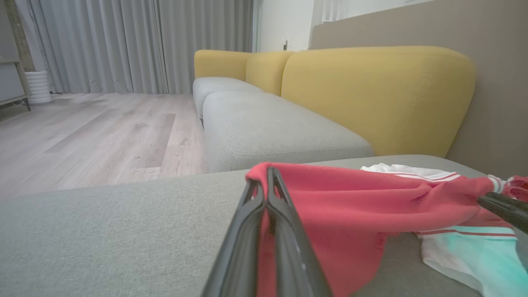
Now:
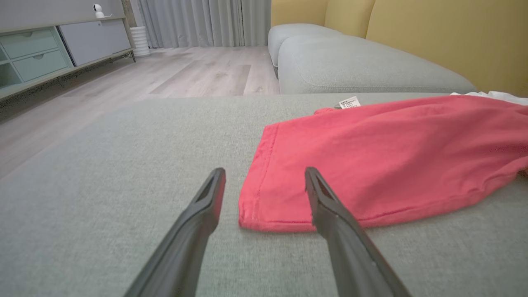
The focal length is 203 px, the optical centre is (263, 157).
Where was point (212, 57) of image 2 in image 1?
[131, 105]
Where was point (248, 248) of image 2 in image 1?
out of view
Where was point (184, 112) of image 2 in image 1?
[66, 228]
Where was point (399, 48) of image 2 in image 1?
[308, 105]
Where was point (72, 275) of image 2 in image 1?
out of view
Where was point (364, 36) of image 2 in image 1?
[280, 94]
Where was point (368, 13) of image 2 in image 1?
[280, 74]
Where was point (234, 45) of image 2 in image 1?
[157, 92]
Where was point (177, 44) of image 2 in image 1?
[89, 90]
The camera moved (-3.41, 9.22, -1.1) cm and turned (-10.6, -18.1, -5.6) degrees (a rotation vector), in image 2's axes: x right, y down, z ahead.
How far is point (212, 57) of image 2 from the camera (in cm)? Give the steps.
Same point in image 1: (131, 105)
Lens distortion: small
Without the rotation = (131, 105) rotated by (10.6, 18.1, 5.6) degrees = (210, 63)
Shift in y = 63 - 57 = 6 px, too small to triangulate
Depth ≈ 257.6 cm
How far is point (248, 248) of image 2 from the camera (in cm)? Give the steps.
Same point in image 1: out of view, so can't triangulate
Depth ≈ 14.5 cm
